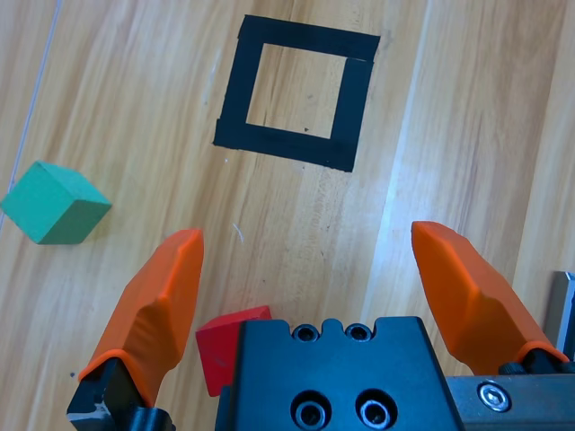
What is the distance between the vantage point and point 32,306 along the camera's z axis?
10.49 inches

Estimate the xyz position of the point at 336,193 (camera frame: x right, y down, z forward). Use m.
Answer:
(0.035, -0.017, 0.248)

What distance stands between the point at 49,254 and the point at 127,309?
0.743 feet

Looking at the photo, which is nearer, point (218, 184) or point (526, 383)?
point (526, 383)

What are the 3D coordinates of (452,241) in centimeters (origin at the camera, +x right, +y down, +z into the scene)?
(5.3, 0.7, 11.3)

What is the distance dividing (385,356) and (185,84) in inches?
9.95

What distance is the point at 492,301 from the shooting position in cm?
9.1

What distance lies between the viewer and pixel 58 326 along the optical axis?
0.263 metres

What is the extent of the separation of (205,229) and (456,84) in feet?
0.673

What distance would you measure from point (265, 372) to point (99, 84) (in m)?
0.283

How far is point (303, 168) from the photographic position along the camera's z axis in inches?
9.92

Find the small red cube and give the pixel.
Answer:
[229, 347]

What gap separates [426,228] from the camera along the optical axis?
0.412 feet

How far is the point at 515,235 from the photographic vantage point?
0.766ft

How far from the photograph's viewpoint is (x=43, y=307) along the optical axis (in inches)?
10.45

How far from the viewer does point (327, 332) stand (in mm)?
77

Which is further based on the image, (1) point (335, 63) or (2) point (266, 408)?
(1) point (335, 63)
